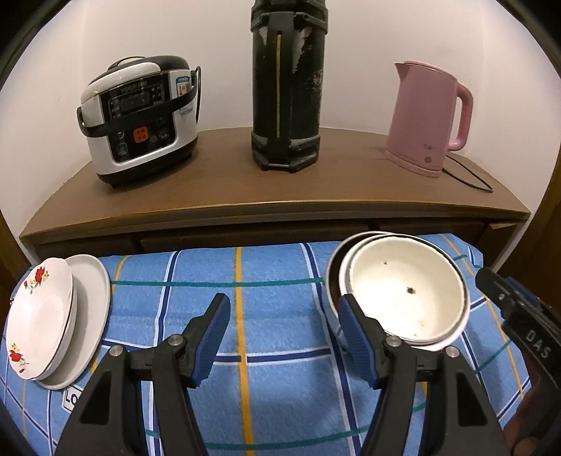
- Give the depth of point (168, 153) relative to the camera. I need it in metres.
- ~0.276 metres.
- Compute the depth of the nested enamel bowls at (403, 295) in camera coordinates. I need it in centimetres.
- ~17.5 centimetres.
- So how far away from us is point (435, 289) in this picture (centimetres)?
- ~15.6 centimetres.
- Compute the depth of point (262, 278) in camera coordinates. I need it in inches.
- ~8.8 inches.
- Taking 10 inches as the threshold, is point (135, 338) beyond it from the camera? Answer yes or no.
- No.
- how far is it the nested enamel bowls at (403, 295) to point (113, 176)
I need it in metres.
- ~0.413 metres.
